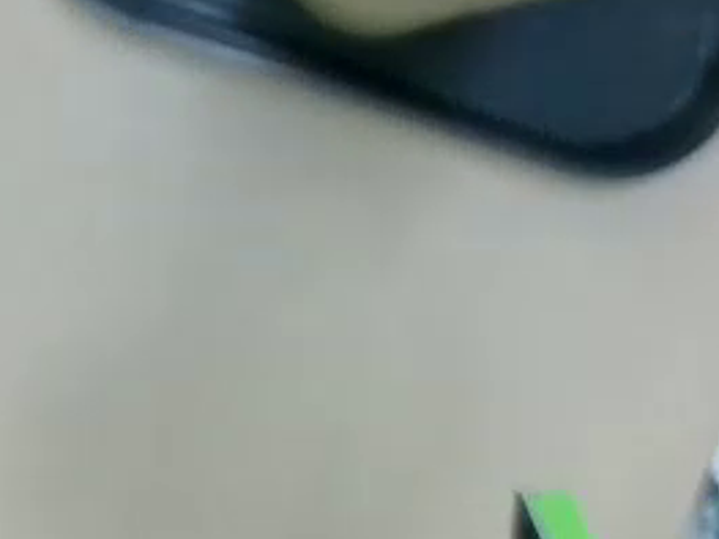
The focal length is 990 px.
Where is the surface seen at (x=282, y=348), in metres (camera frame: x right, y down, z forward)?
(-0.025, 0.027, 0.332)

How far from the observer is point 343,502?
34.2 centimetres

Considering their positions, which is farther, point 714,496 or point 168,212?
point 714,496

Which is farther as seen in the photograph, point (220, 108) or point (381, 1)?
point (220, 108)

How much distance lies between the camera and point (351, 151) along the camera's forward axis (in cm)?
32.8

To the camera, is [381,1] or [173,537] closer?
[381,1]

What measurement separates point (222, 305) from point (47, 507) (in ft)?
0.31

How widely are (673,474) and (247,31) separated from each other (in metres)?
0.23

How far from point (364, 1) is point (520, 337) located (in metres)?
0.15

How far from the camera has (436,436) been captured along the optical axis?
0.34 meters

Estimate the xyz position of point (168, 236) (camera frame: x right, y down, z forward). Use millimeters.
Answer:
(-62, -10, 321)

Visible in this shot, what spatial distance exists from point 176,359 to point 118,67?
9.9 cm

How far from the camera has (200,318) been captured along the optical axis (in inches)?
12.86

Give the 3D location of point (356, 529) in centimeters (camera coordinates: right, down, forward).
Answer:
(0.1, 9.1, 34.4)

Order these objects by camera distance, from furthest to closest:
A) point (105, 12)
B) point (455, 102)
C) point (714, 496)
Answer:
1. point (714, 496)
2. point (455, 102)
3. point (105, 12)

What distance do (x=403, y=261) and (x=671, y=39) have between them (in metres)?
0.12

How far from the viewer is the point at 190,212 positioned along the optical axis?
32.1 centimetres

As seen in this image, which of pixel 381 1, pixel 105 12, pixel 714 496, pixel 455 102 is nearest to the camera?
pixel 381 1

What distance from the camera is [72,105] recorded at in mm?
311

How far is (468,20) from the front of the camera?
0.33m

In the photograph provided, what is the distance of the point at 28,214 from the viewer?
1.026 ft

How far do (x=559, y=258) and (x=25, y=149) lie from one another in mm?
185

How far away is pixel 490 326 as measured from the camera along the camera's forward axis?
1.125 ft
